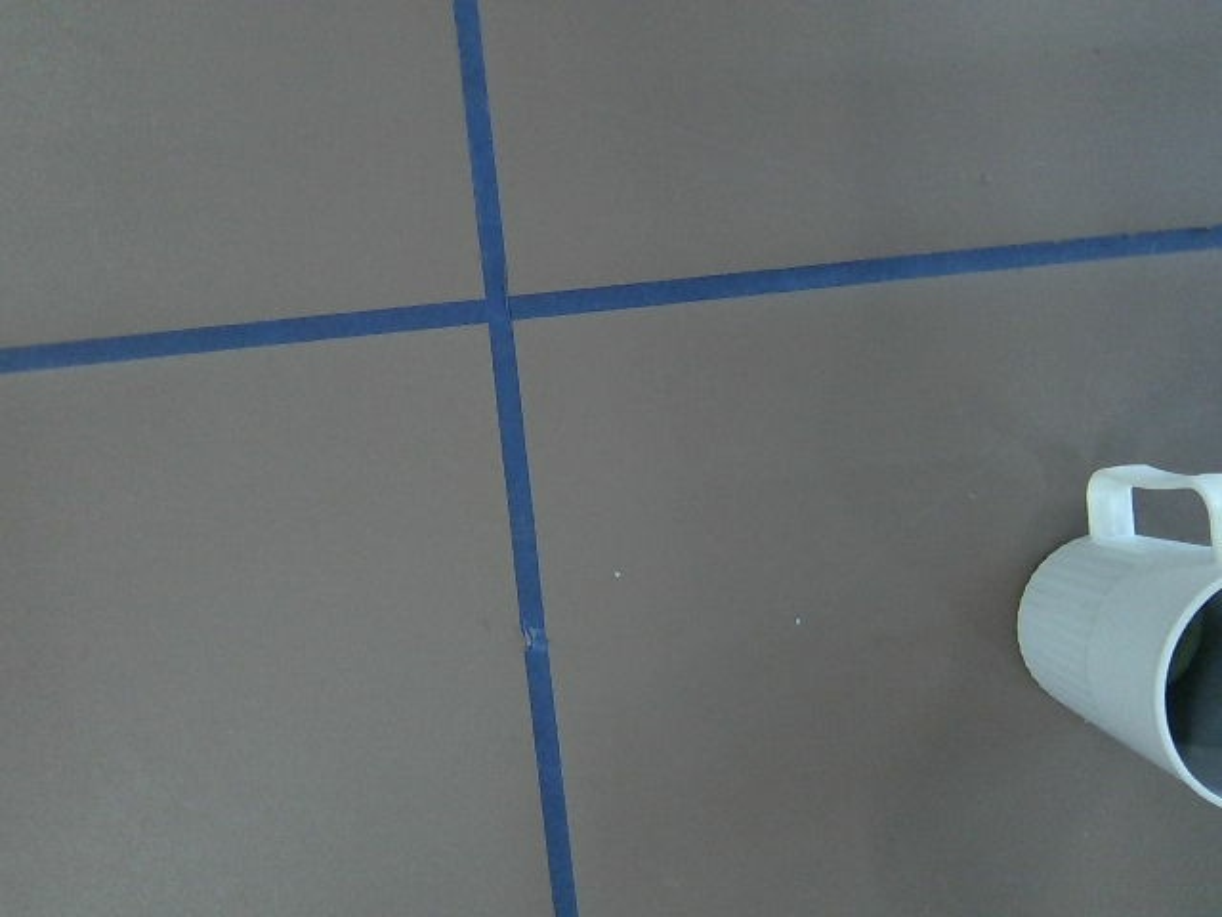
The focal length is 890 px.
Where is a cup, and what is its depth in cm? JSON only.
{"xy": [1121, 606], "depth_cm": 31.2}
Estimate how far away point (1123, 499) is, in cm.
36.3
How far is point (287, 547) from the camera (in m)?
0.363
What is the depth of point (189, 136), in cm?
35.5
